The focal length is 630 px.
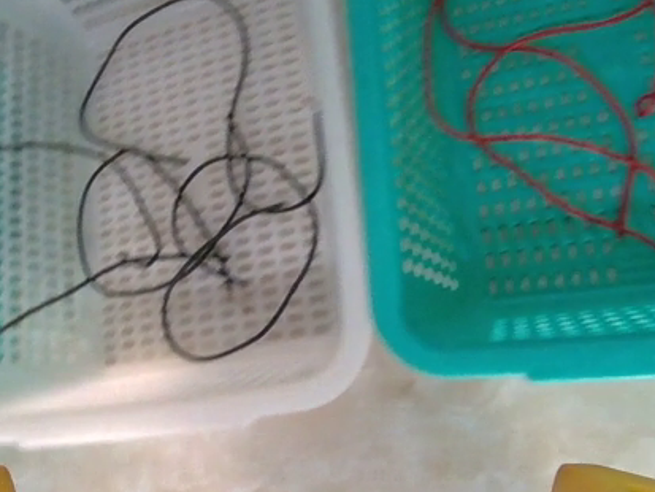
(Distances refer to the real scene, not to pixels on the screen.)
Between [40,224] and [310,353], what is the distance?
213 millimetres

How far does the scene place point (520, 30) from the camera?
39.8 cm

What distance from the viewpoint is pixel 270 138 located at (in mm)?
430

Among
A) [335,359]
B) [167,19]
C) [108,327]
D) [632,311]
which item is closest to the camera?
[335,359]

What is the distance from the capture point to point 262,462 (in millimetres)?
389

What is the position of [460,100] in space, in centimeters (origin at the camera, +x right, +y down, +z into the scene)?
(8.3, -9.0, 39.9)

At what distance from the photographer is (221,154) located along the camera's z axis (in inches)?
17.30

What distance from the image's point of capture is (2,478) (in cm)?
8.6

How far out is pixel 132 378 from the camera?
0.425 m

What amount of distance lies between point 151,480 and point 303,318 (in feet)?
0.502

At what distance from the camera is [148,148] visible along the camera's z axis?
0.460 m

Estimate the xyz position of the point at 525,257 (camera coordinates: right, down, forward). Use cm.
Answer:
(11.4, 0.7, 36.9)

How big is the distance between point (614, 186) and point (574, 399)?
12.0cm

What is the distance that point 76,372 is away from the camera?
418 millimetres

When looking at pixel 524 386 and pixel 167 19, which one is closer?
pixel 524 386

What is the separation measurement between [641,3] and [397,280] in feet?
0.771

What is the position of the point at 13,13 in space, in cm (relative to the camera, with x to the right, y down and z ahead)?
(-23.2, -17.2, 44.6)

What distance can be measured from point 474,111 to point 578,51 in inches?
2.66

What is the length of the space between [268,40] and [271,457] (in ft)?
0.942

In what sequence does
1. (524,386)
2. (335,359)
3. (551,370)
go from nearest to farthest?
(551,370), (335,359), (524,386)

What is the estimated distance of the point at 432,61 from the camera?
15.65 inches

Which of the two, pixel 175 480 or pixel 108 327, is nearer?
pixel 175 480

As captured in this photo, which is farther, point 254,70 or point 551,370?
point 254,70
